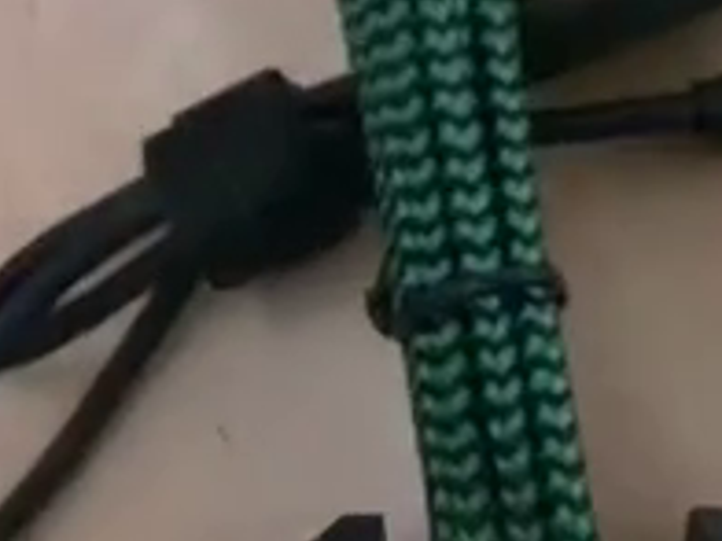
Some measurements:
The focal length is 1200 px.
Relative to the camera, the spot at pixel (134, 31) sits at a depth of 140 mm.
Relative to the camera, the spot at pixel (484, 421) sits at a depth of 90 mm.
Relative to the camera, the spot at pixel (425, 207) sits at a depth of 95 mm.
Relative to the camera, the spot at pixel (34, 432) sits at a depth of 130 mm.
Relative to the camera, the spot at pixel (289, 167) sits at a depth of 117 mm.
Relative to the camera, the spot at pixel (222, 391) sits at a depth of 126 mm.
